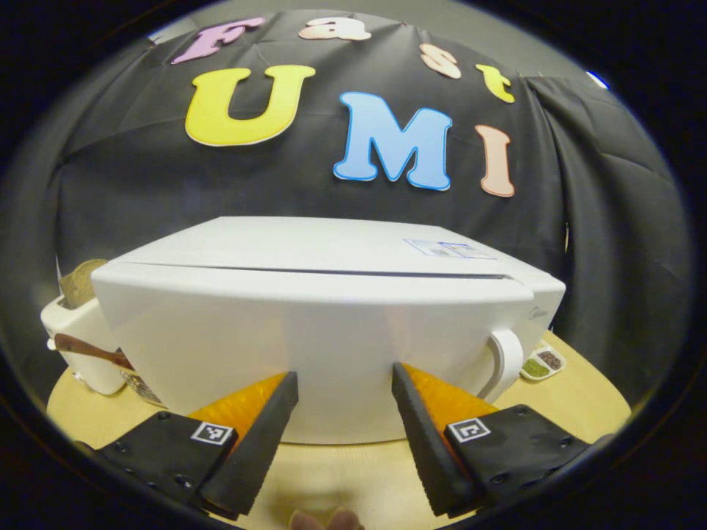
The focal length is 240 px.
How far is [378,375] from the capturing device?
0.490 ft

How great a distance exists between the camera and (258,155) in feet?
1.65

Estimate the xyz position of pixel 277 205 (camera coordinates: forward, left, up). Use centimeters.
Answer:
(55.9, 19.2, 17.5)

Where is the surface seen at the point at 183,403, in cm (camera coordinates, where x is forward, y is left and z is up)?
(14.9, 16.9, -15.9)

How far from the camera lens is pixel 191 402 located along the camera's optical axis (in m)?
0.15

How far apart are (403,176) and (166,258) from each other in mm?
625

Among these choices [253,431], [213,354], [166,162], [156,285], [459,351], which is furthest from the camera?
[166,162]

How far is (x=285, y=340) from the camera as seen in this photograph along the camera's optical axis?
12.8 cm

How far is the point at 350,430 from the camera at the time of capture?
7.41 inches

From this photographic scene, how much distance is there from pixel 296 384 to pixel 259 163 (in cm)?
57.1

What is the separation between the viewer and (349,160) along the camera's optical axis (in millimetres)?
568

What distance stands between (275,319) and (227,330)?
34 millimetres

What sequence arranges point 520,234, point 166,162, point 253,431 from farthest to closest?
point 520,234 → point 166,162 → point 253,431

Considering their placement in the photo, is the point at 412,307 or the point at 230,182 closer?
the point at 412,307

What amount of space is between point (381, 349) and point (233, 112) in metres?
0.68

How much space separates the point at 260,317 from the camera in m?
0.12

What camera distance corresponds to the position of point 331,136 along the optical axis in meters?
0.53

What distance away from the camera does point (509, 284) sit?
0.15 metres

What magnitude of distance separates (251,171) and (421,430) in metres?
0.63

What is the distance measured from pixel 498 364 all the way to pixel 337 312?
0.12 metres

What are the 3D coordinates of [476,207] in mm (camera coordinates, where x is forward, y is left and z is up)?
(703, -423, 224)

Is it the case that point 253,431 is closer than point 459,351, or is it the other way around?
point 253,431
